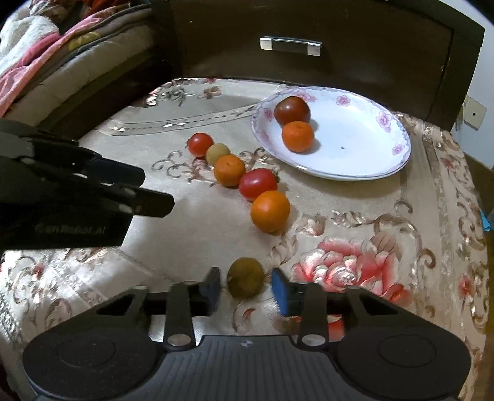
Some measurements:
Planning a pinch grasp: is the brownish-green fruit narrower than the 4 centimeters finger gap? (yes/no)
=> yes
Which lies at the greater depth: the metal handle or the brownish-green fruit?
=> the metal handle
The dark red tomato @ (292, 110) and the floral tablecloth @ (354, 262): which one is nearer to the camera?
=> Going with the floral tablecloth.
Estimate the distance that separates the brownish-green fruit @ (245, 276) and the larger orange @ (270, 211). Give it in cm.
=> Estimated: 5.3 centimeters.
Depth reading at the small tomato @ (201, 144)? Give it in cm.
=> Its depth is about 23.4 centimeters.
